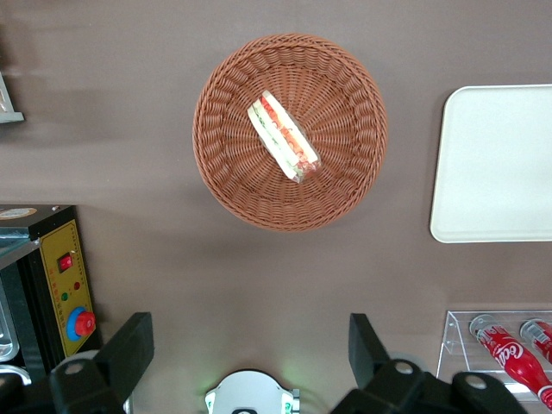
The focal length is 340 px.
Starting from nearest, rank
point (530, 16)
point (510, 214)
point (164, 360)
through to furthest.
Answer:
point (530, 16) → point (510, 214) → point (164, 360)

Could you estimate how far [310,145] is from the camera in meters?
0.454

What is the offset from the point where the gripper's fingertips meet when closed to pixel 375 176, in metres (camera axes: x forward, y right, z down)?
(0.354, 0.163, -0.107)

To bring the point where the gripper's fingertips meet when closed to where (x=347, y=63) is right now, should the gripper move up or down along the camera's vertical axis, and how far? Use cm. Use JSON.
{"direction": "up", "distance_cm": 25.9}

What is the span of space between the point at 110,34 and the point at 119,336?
21.39 inches

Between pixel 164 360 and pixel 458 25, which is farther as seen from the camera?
pixel 164 360

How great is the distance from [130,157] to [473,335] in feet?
2.358

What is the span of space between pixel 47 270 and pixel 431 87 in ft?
2.200

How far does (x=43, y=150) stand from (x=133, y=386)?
586mm

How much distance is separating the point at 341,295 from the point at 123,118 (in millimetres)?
503

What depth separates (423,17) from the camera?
501mm

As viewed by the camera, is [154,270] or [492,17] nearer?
[492,17]

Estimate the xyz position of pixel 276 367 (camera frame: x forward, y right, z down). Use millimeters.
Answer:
(702, -4, 330)

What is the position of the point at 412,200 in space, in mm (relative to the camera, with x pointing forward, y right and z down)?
(587, 236, -19)

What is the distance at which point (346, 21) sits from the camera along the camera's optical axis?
504 mm

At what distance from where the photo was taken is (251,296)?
2.133ft

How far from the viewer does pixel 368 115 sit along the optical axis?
50.7 centimetres

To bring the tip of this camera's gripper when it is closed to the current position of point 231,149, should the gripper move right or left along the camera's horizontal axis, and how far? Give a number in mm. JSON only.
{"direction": "left", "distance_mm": 65}

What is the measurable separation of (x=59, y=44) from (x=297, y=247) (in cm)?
51.1

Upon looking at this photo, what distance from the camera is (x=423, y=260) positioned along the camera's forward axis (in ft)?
2.038

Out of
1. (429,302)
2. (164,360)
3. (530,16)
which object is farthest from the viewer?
(164,360)

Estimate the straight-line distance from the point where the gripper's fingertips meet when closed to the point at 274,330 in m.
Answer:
0.544

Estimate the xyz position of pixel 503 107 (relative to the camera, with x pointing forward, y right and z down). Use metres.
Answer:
(0.535, 0.362, -0.168)

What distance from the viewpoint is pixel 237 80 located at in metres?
0.507

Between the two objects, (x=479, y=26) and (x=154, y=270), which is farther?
(x=154, y=270)

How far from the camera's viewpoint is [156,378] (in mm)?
716

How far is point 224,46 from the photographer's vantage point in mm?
517
